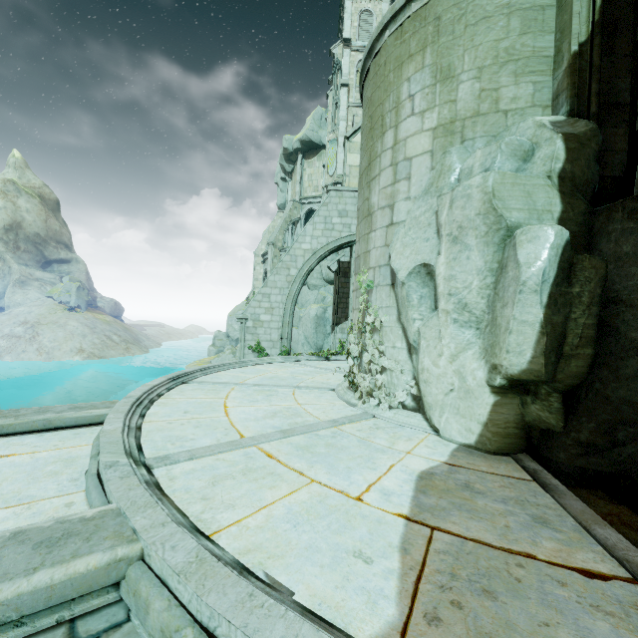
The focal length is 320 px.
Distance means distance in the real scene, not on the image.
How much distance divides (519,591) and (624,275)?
3602mm

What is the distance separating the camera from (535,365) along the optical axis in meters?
3.68

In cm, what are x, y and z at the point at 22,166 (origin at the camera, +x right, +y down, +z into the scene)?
(-5139, -2634, 5528)

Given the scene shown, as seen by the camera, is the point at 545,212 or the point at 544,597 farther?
the point at 545,212

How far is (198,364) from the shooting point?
132 ft

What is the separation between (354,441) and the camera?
457cm

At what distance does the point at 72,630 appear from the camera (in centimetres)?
200

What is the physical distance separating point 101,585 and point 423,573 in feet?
6.81

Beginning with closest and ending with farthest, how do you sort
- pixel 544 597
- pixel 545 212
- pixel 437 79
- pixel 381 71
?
pixel 544 597 → pixel 545 212 → pixel 437 79 → pixel 381 71

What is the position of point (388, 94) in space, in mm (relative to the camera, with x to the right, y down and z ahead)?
(1377, -4468, 6340)

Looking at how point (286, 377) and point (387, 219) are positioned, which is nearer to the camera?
point (387, 219)

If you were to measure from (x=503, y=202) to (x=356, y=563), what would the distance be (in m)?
4.23

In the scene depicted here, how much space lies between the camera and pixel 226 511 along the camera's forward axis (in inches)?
109

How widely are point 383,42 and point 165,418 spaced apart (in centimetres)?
833

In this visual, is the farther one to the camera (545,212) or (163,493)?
(545,212)

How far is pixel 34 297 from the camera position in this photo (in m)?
48.5

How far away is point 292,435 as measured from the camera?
4617 mm

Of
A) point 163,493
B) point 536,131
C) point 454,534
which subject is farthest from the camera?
point 536,131

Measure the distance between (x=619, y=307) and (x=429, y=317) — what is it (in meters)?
2.24

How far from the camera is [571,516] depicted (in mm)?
2947

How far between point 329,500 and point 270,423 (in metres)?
2.32

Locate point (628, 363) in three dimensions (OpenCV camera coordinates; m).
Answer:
(3.60, 0.52, 3.71)

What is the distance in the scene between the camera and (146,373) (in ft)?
156
